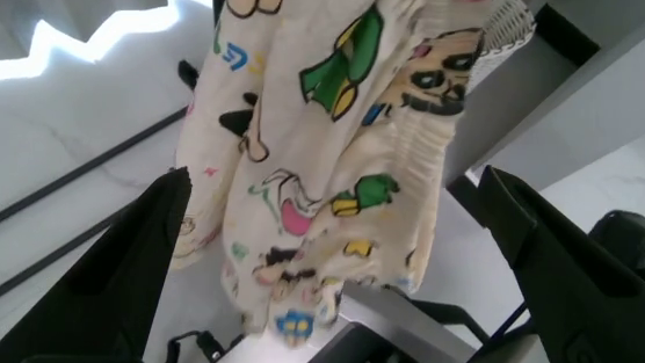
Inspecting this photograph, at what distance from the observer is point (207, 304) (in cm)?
78.9

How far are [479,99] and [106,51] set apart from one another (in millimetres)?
1113

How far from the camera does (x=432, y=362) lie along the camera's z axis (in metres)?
0.592

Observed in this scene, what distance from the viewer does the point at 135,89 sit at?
965 mm

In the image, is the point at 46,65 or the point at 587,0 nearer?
the point at 46,65

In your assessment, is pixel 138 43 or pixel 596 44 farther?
pixel 596 44

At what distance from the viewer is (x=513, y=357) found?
0.355 m

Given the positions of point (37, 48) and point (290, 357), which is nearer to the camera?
point (290, 357)

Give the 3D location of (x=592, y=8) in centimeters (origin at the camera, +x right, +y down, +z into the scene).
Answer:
(85.4, -55.0, 125.3)

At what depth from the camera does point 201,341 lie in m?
0.574

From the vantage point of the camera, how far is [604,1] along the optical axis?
1.221 meters

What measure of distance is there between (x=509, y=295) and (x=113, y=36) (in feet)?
4.107

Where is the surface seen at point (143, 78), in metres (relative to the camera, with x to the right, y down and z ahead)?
(-0.478, -0.274, 0.985)

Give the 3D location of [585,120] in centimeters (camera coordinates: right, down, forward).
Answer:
(46.1, -10.8, 68.7)

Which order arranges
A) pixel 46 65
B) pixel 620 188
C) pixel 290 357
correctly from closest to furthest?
pixel 290 357, pixel 46 65, pixel 620 188

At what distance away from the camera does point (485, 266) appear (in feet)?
3.220

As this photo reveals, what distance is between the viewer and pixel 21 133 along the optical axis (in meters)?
0.847

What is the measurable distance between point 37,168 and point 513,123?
4.295ft

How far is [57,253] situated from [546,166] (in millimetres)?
1032

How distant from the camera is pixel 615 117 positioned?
65.0 centimetres

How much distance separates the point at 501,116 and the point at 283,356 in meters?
1.024

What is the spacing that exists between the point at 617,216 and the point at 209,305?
711 millimetres

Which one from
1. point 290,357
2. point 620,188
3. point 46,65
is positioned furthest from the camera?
point 620,188
